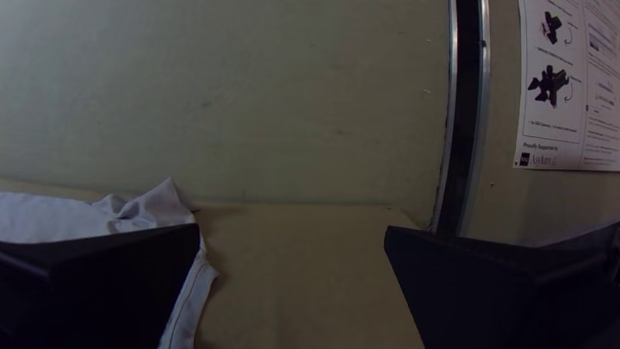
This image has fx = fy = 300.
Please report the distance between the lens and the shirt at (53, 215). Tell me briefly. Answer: The scene depth at the shirt at (53, 215) is 14.5in.
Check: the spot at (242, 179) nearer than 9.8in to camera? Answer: no
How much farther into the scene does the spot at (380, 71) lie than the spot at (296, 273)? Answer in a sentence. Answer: The distance from the camera to the spot at (380, 71) exceeds that to the spot at (296, 273) by 7.7in.
